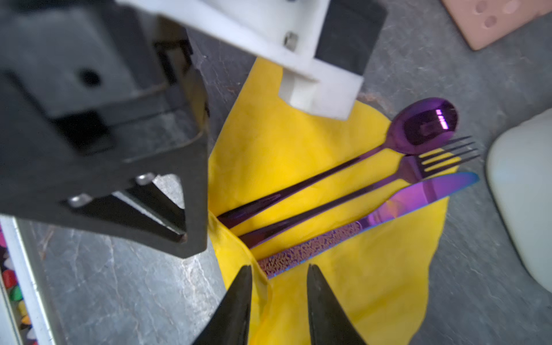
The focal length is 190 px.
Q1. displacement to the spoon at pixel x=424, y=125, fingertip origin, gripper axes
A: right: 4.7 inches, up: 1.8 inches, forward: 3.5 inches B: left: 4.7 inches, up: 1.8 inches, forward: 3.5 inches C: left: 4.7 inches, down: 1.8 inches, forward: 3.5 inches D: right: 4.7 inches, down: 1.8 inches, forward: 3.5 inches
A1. A

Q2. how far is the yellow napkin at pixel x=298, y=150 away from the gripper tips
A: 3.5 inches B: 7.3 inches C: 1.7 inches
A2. A

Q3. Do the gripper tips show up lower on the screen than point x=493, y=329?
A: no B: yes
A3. A

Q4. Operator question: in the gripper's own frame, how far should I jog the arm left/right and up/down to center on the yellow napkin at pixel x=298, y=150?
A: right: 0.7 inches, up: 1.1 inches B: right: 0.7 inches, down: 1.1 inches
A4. A

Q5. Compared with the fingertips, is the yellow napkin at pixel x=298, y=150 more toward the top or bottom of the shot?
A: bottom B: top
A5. B

